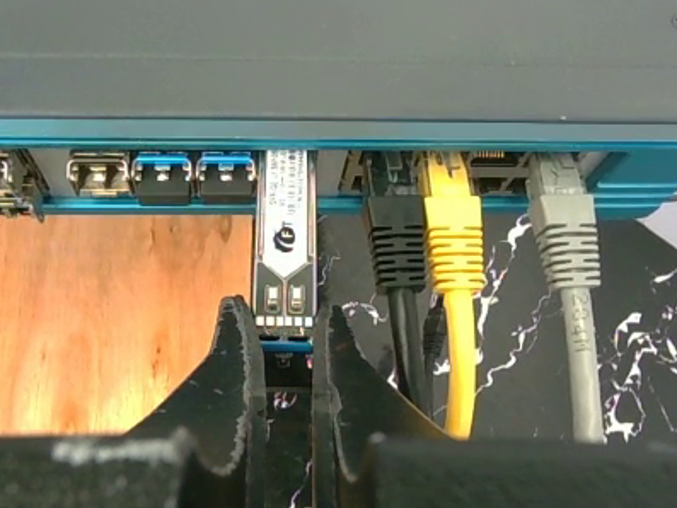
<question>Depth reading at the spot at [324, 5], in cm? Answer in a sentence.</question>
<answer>The distance from the camera to the spot at [324, 5] comes out to 16.1 centimeters.</answer>
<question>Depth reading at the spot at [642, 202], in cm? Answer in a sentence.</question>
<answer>The distance from the camera to the spot at [642, 202] comes out to 19.0 centimeters.</answer>
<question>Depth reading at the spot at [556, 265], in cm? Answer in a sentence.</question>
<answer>The distance from the camera to the spot at [556, 265] comes out to 16.0 centimeters.</answer>
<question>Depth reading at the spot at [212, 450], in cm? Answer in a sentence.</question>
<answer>The distance from the camera to the spot at [212, 450] comes out to 7.3 centimeters.</answer>
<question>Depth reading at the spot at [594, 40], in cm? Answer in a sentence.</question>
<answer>The distance from the camera to the spot at [594, 40] comes out to 16.8 centimeters.</answer>
